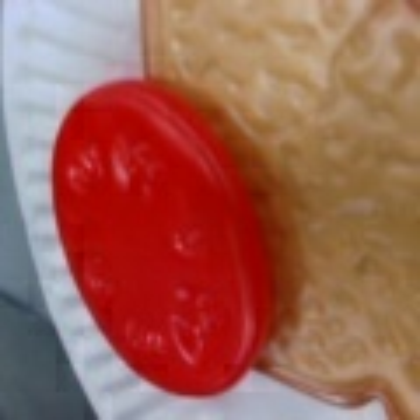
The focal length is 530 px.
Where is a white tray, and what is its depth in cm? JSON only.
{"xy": [57, 50], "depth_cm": 12.1}
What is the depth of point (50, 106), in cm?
12.8
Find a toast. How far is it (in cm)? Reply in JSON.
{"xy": [316, 103], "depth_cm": 8.6}
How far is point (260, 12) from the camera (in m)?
0.088
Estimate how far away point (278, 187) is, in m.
0.095
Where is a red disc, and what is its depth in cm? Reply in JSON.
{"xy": [159, 229], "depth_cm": 10.7}
